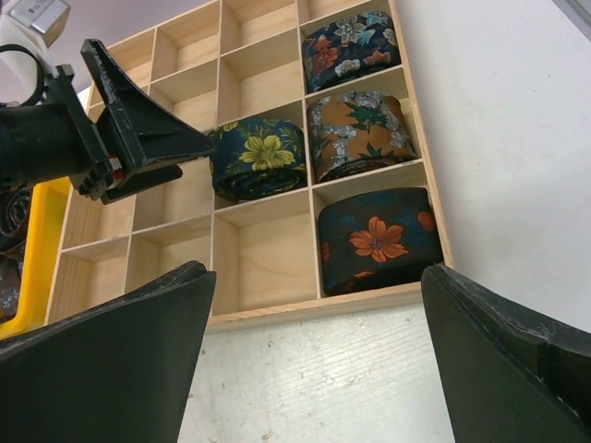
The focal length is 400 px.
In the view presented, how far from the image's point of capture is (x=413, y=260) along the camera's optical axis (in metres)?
0.31

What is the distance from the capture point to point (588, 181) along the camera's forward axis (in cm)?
32.6

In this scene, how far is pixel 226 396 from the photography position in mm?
397

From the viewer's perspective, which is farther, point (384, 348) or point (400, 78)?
point (400, 78)

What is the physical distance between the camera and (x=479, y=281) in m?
0.34

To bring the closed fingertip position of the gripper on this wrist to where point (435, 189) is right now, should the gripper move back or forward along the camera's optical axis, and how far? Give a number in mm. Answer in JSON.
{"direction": "forward", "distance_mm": 181}

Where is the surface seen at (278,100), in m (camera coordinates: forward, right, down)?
(0.500, -0.020, -0.151)

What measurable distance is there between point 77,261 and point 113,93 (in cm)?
28.7

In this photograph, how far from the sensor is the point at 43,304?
0.50 metres

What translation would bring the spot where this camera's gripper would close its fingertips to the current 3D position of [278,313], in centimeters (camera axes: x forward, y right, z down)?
(20.5, -2.2, 6.3)

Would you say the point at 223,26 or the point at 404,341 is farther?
the point at 223,26

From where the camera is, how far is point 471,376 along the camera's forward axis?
10.0 centimetres

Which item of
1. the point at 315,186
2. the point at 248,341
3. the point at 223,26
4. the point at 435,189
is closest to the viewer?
the point at 435,189

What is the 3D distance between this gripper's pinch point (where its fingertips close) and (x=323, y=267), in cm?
20.1

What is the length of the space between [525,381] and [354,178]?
301 mm

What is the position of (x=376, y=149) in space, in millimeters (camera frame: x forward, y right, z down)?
(361, 74, -66)

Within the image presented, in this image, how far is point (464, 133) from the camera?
0.39 metres

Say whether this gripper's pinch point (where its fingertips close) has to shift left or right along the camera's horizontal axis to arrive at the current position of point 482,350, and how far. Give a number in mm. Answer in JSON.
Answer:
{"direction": "right", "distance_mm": 37}

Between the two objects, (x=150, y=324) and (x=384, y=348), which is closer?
(x=150, y=324)

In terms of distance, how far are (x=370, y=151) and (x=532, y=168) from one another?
14.9cm

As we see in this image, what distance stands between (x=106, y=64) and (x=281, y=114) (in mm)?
186

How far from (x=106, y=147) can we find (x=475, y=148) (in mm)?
326

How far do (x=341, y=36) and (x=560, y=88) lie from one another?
223 mm

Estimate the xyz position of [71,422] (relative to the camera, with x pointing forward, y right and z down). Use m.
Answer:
(0.071, -0.038, 0.034)

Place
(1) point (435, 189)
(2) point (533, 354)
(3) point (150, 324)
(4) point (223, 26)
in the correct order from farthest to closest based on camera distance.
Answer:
(4) point (223, 26), (1) point (435, 189), (3) point (150, 324), (2) point (533, 354)

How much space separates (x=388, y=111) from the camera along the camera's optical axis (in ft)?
1.26

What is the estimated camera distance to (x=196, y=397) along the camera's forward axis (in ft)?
1.35
